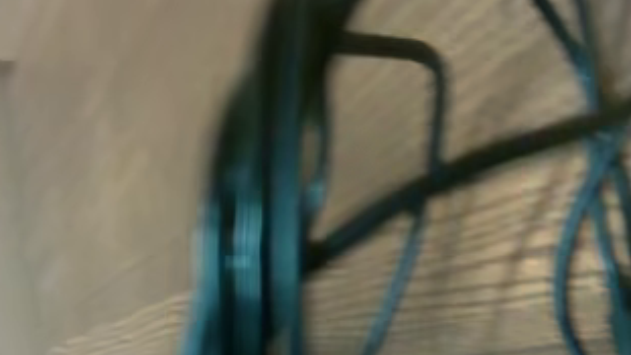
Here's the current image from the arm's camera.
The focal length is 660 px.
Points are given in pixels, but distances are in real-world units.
The point at x=502, y=128 is how far from the point at x=439, y=25?
54 mm

ok so the point at x=485, y=59 and the point at x=333, y=339, which one is further away from the camera in this shot
the point at x=333, y=339

Guess how far the point at x=518, y=35 is from the lens.
233 mm

